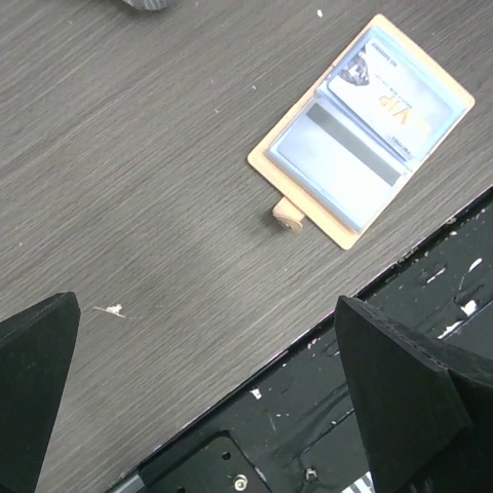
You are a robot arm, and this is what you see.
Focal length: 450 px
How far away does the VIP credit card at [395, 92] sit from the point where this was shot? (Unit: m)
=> Depth: 0.336 metres.
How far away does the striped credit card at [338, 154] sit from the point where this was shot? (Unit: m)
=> Depth: 0.332 metres.
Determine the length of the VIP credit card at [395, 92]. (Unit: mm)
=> Around 95 millimetres, longest side.
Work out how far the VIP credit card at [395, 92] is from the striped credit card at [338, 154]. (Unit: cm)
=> The distance is about 6.6 centimetres.
